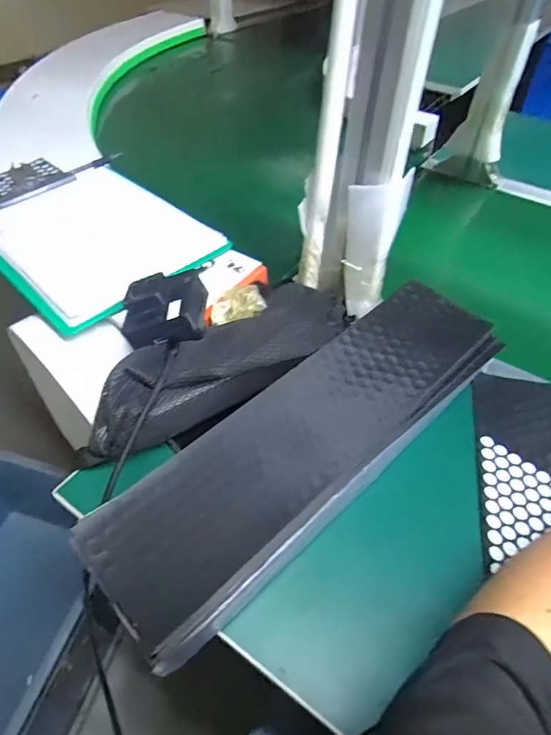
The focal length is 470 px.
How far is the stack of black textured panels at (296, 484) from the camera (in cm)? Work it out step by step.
Endpoints: (112, 607), (490, 331)
Physical span ≈ 39.9 cm
Span in the image = √((490 - 112)² + (607 - 331)²) = 468 px
Depth = focal length · physical span / span in the image = 470 · 39.9 / 468 = 40.1 cm
